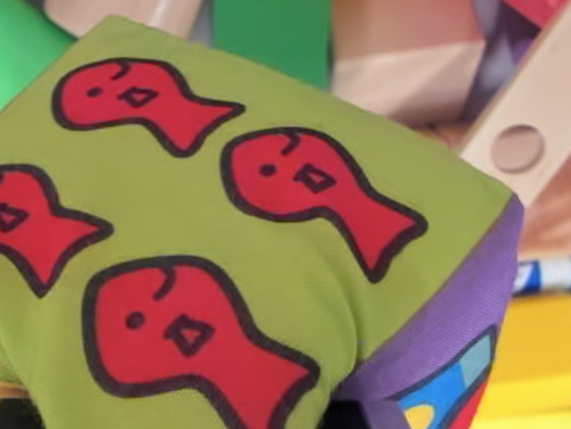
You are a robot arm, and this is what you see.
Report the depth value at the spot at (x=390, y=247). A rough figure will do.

about 0.11 m

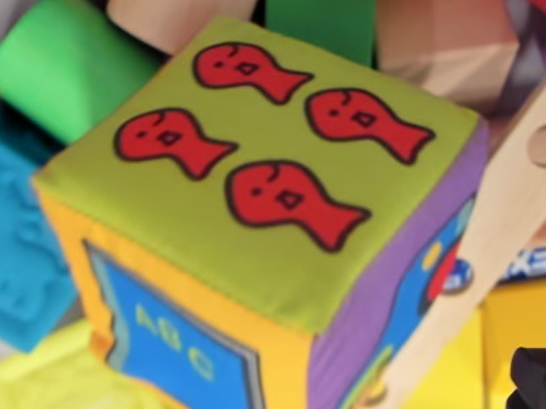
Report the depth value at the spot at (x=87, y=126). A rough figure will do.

about 0.21 m

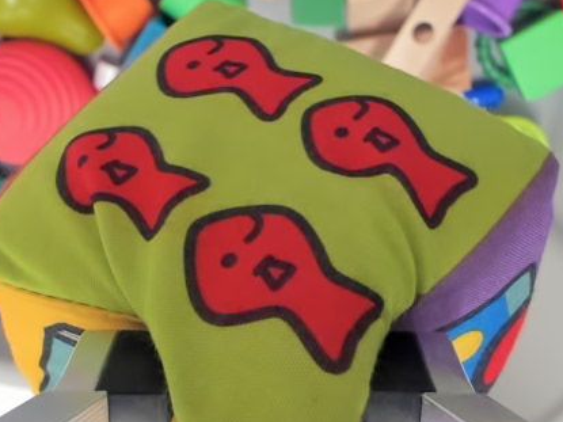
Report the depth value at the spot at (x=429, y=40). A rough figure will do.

about 0.44 m

